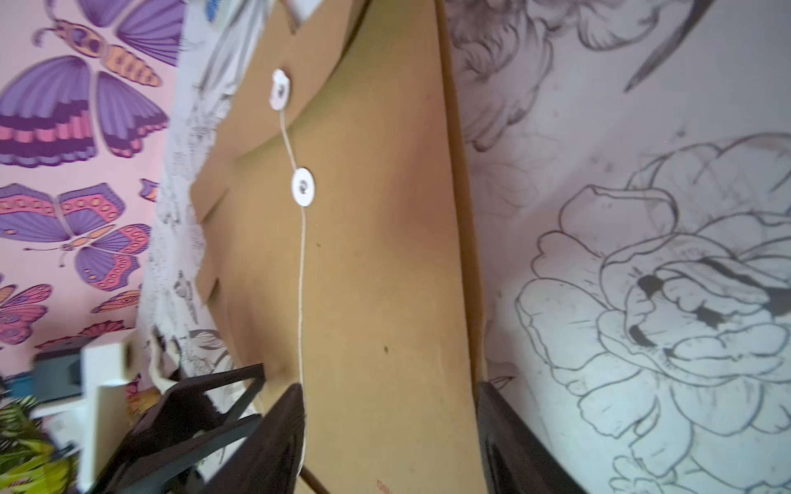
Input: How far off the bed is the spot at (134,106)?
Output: Its height is 2.6 centimetres.
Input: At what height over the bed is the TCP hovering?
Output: The tips are 6.6 centimetres up.
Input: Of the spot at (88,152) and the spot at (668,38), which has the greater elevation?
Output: It's the spot at (88,152).
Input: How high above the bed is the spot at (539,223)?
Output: Its height is 0.0 centimetres.
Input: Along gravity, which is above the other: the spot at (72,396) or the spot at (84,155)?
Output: The spot at (72,396) is higher.
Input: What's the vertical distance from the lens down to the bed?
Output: It's 13.4 centimetres up.
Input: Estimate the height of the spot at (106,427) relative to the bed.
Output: It's 11.7 centimetres up.
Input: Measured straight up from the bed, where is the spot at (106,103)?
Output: Its height is 5.2 centimetres.
